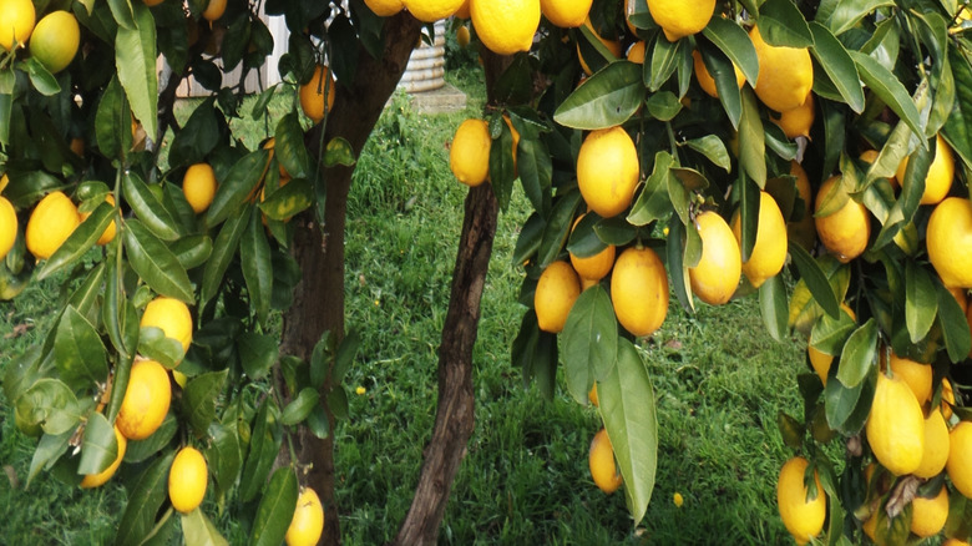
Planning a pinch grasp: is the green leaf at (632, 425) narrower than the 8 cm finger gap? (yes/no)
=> Yes
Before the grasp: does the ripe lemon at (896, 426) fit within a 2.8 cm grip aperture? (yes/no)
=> No
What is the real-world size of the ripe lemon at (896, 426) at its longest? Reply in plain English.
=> At full length, the ripe lemon at (896, 426) measures close to 8.3 cm.
